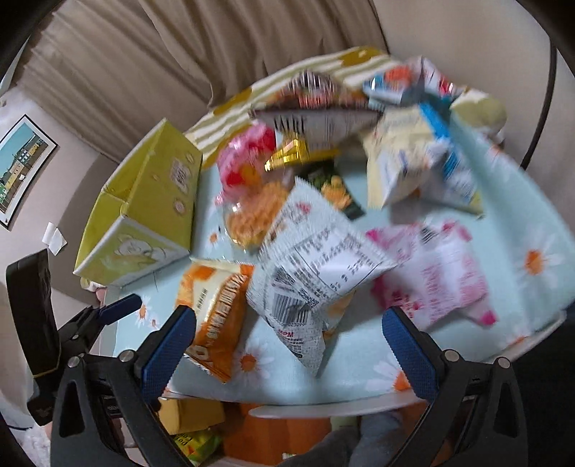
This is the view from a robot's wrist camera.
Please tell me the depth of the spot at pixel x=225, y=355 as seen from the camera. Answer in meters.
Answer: 0.190m
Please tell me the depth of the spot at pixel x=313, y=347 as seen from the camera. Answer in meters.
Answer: 0.155m
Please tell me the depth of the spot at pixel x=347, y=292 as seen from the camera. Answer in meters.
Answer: 0.133m
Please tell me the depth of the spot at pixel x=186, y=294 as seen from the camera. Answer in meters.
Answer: 0.202m
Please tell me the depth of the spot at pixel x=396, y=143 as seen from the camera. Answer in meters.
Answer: 0.142m
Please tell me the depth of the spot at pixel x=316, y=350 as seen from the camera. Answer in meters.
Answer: 0.156m
